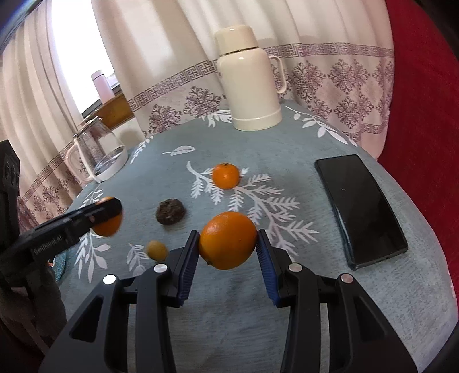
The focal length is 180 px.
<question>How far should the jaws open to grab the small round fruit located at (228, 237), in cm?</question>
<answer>3.5 cm</answer>
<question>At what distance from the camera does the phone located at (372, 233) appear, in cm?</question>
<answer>13.1 cm</answer>
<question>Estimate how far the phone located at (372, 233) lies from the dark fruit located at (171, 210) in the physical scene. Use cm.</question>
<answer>24.6 cm</answer>
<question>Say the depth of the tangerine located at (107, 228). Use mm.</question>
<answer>148 mm</answer>
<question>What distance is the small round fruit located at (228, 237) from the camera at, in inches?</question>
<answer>4.1 in</answer>
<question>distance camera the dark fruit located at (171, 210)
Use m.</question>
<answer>0.232 m</answer>
